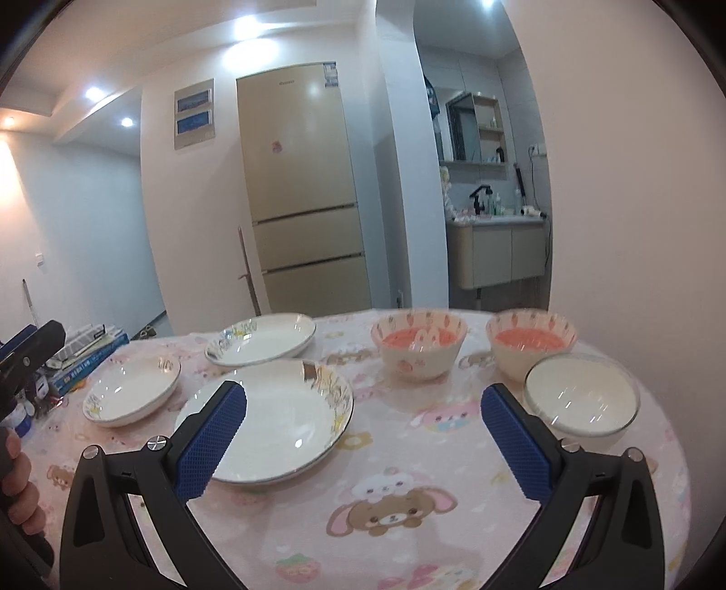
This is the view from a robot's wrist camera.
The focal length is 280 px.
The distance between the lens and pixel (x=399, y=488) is 0.19m.
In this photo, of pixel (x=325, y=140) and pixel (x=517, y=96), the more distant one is pixel (x=517, y=96).
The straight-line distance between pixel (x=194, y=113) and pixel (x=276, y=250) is 1.30m.
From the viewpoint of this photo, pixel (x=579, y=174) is 0.37m away.
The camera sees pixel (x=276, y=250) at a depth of 1.29m.
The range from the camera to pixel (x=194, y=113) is 1.34m.
